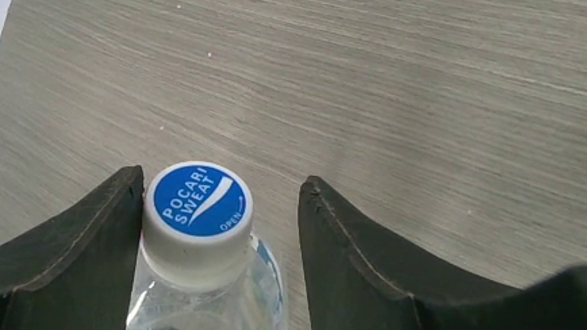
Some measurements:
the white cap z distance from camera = 13.4cm
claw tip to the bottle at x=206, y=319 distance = 3.7cm
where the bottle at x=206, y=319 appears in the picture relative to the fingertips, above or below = below
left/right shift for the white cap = left by 0.5cm
